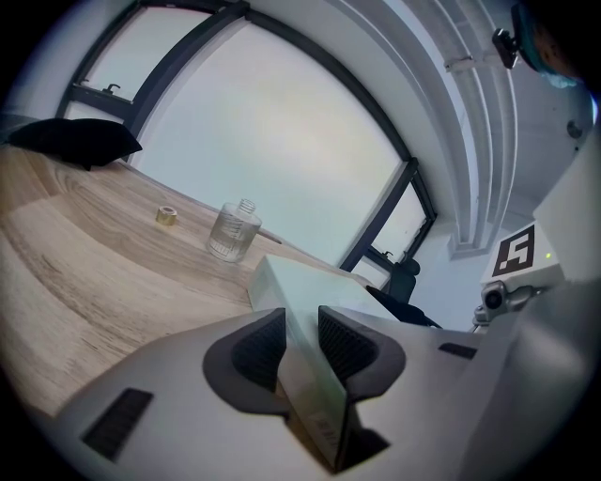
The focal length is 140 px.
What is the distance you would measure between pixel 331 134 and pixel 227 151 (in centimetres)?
58.5

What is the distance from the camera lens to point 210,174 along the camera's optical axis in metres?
0.620

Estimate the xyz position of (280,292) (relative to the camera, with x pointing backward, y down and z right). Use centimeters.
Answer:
(-12.6, 4.8, -1.8)

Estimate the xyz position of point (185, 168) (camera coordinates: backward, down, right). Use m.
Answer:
(-0.564, -0.369, -0.585)

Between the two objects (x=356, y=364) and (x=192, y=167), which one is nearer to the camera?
(x=356, y=364)

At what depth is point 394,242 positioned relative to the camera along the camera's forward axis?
1.249m

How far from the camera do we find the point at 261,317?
0.085 meters

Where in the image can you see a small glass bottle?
(234, 229)

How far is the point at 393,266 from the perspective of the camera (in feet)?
3.676

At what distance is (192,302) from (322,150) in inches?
35.08

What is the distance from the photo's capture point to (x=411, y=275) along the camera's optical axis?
1.204 m

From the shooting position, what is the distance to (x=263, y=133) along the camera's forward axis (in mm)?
618

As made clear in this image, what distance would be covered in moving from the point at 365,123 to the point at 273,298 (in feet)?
3.685

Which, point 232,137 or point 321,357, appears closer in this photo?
point 321,357

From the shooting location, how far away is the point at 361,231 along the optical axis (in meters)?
1.073

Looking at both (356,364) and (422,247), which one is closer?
(356,364)

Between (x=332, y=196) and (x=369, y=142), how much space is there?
1.551 feet

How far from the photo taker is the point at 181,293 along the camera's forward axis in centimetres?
11.0

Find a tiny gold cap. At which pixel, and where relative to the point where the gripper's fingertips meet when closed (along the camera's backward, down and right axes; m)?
[168, 215], offset (-0.062, -0.092, -0.211)
